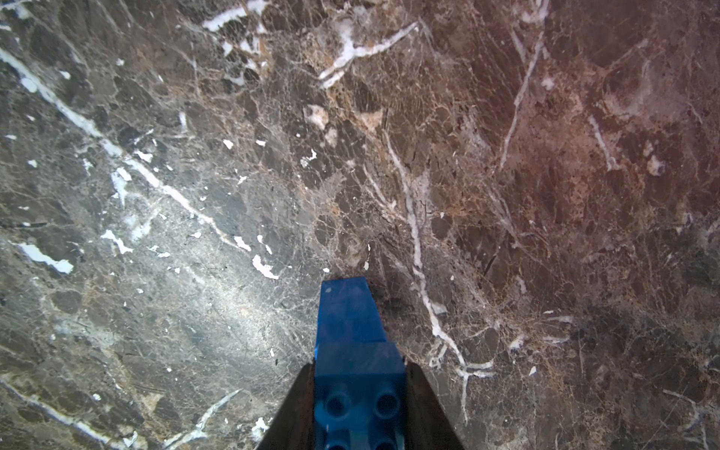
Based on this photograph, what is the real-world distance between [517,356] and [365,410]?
0.606 feet

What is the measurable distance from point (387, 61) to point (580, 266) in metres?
0.208

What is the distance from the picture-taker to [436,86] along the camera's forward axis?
0.168 meters

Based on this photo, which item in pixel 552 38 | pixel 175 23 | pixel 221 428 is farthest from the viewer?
pixel 221 428

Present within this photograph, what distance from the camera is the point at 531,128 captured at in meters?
0.179

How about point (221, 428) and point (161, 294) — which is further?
point (221, 428)

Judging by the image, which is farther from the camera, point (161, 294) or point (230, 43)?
point (161, 294)

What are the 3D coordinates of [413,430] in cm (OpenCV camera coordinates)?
(1.7, 5.7, 7.7)

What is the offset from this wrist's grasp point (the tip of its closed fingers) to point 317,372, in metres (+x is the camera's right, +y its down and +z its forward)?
(-0.014, -0.005, -0.009)

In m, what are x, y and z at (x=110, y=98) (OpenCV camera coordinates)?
(-0.147, -0.074, 0.150)

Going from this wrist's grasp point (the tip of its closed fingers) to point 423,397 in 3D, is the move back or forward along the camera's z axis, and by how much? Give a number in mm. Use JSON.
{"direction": "back", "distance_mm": 19}

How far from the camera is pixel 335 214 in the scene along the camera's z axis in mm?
175

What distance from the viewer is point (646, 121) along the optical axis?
187 millimetres

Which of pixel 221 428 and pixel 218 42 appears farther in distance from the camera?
pixel 221 428

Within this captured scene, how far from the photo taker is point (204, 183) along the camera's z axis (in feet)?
0.536

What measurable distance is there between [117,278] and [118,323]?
0.098ft

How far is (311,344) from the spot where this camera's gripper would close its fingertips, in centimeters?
10.4

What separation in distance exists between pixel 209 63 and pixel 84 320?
179 millimetres

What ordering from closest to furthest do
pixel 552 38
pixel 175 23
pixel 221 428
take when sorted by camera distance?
pixel 175 23 < pixel 552 38 < pixel 221 428

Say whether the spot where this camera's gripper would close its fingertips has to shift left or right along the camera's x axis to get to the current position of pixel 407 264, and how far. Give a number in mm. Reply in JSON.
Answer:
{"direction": "right", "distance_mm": 37}

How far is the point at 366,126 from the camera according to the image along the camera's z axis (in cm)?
16.8

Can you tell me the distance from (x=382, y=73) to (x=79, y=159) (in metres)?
0.194

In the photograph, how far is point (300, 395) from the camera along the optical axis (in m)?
0.077

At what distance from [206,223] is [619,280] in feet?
1.056

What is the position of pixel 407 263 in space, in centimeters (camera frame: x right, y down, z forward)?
(3.8, 2.2, 18.7)

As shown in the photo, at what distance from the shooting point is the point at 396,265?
0.610 feet

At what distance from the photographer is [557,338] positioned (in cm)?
21.0
